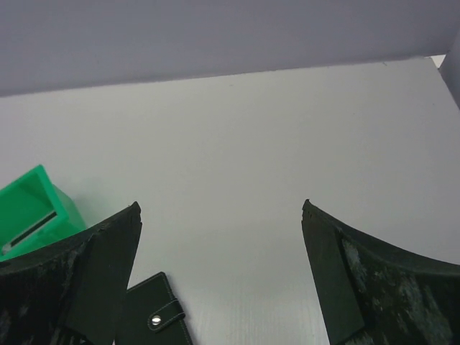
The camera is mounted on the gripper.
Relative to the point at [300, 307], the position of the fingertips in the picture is higher.
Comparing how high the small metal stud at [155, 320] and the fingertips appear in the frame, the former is lower.
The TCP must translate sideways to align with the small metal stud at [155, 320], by 7.8 centimetres left.
